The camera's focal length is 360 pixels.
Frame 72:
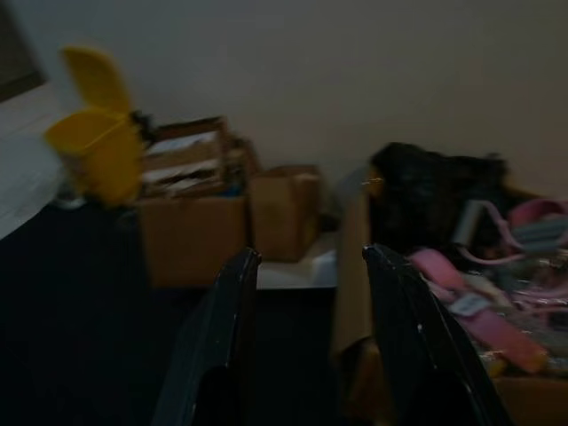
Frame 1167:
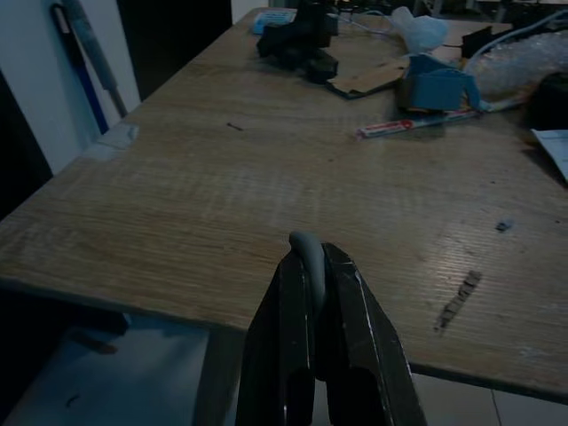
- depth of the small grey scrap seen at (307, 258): 0.091 m
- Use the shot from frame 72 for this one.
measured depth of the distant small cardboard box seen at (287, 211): 0.867 m
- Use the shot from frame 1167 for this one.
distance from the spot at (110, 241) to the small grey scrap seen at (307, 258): 0.170 m
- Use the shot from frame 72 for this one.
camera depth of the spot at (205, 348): 0.067 m
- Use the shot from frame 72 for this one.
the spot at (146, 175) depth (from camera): 0.864 m
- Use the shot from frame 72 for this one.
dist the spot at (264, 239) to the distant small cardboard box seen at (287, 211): 0.095 m
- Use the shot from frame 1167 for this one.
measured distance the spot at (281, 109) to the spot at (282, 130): 0.044 m
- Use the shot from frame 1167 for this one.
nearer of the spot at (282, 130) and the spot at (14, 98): the spot at (282, 130)
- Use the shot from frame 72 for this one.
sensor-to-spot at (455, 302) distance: 0.548 m
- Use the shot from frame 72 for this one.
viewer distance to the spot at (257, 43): 0.868 m
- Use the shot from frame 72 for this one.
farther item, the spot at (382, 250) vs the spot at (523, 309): the spot at (523, 309)
